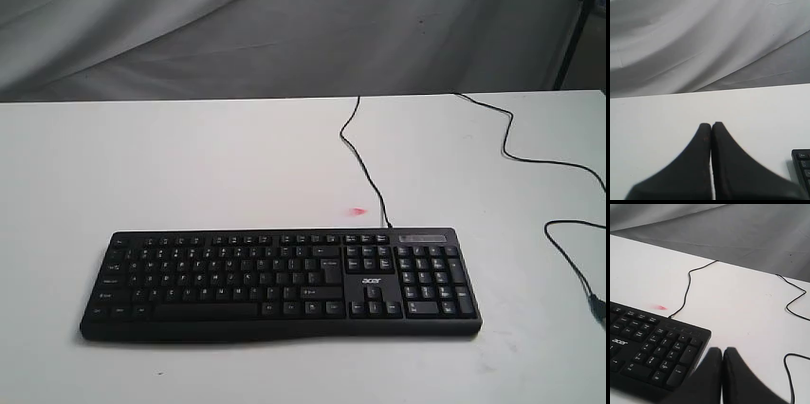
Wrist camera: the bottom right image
The gap from the gripper tips to the keyboard near (632, 344) is around 25.2 centimeters.
